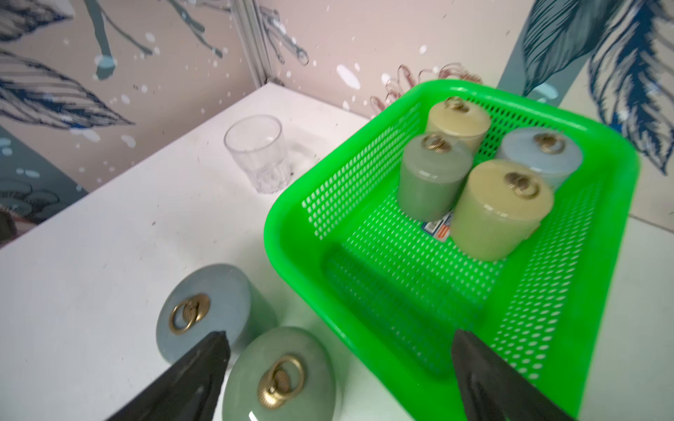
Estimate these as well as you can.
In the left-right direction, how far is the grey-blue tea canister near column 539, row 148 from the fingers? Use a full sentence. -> The left/right gap between the gripper fingers and the grey-blue tea canister near column 539, row 148 measures 0.226 m right.
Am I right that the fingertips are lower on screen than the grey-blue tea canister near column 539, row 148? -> Yes.
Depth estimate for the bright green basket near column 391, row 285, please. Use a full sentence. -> The range from the camera to the bright green basket near column 391, row 285 is 0.284 m.
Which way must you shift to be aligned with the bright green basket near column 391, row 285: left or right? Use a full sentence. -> In the photo, the bright green basket near column 391, row 285 is found to the right of the gripper.
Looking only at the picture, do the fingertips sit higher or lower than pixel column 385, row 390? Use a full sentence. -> The fingertips are higher in the picture.
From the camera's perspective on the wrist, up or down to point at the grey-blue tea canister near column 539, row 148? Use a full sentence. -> For the jaws to point directly at the grey-blue tea canister near column 539, row 148, the camera frame direction is up.
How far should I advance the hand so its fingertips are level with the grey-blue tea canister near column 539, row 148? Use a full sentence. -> The axial distance from the jaws to the grey-blue tea canister near column 539, row 148 is 0.208 m.
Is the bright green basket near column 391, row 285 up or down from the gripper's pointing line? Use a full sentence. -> In the gripper's own frame, pointing straight at the bright green basket near column 391, row 285 requires the gripper to move down.
